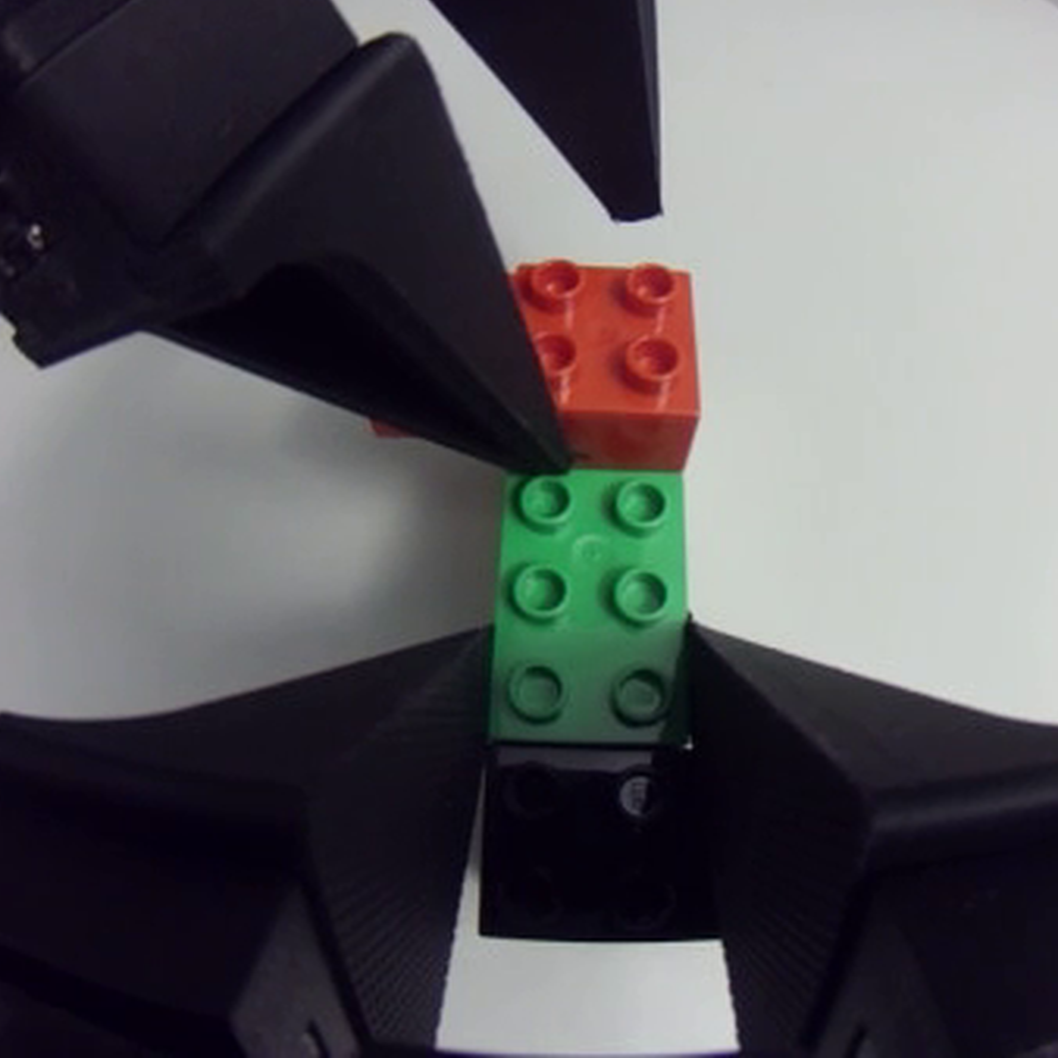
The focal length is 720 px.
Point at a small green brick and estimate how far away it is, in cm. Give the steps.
Pixel: (596, 568)
Edges: (496, 607), (687, 607)
Span in pixels = 687 − 496 = 191 px
True span ≈ 3.2 cm
Distance from the camera = focal length × true span / span in pixels = 720 × 3.2 / 191 = 12.1 cm
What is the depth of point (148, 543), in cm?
17.3
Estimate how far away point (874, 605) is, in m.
0.17
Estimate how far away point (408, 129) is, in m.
0.06
